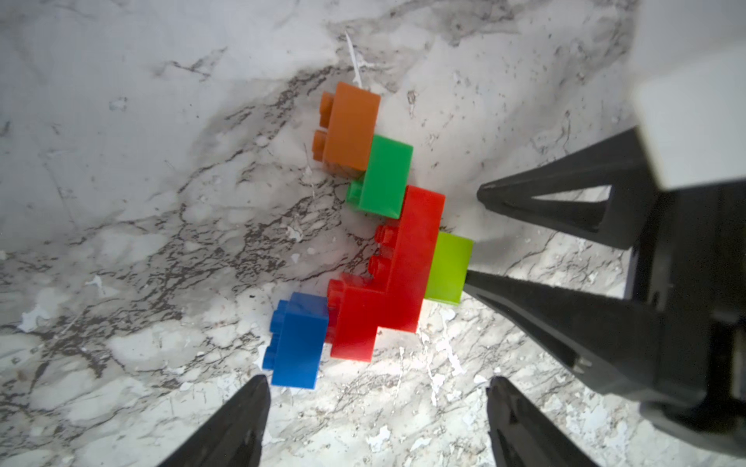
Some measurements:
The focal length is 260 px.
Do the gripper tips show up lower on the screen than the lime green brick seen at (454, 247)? yes
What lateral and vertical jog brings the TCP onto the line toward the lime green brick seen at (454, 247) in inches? right 1.5 in; up 1.1 in
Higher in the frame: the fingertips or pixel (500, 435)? the fingertips
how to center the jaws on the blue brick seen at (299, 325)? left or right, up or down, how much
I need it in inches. left 1.3 in; up 0.2 in
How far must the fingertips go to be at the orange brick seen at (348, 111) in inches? 4.0 in
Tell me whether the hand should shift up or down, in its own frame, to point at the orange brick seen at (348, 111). up
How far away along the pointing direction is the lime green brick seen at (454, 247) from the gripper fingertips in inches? 1.9 in
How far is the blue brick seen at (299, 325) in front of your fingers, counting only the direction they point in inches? 0.9 in
